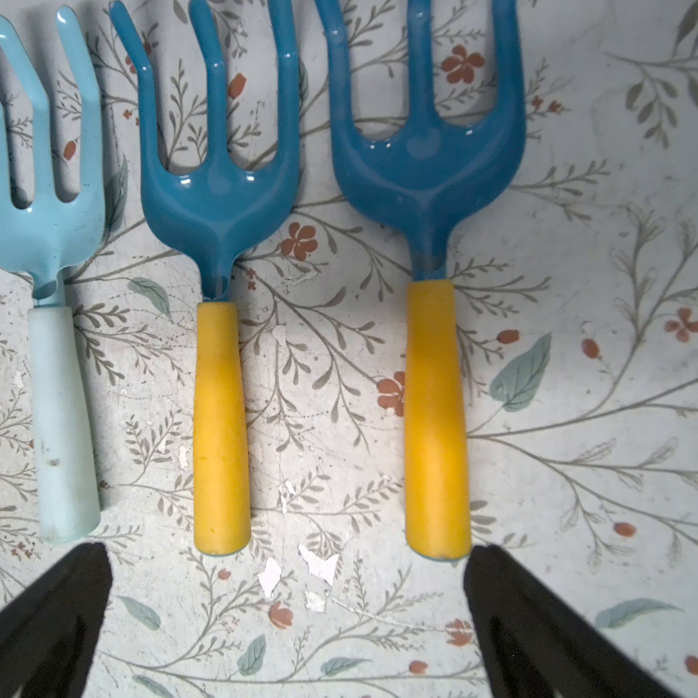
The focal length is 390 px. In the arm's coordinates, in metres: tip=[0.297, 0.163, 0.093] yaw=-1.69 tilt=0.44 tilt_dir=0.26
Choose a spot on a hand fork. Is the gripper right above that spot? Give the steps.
Hand fork: pixel (422, 178)
Spot straight below the gripper: (328, 448)
Offset right in the picture: about 0.037 m
Offset up in the picture: about 0.109 m
Picture right, in the arm's axes = (cos(yaw), sin(yaw)) = (cos(-1.69), sin(-1.69)) = (-0.119, -0.993)
Picture up, in the arm's axes = (-sin(yaw), cos(yaw)) = (0.993, -0.119)
Move = offset right * picture right + offset up * picture up = 0.037 * (-0.119, -0.993) + 0.109 * (0.993, -0.119) = (0.104, -0.050) m
Goal = tip + move = (0.297, 0.163) + (0.104, -0.050) = (0.401, 0.113) m
Length of the move = sqrt(0.104^2 + (-0.050)^2) = 0.115 m
Lined up (within 0.02 m)? 0.115 >= 0.02, so no
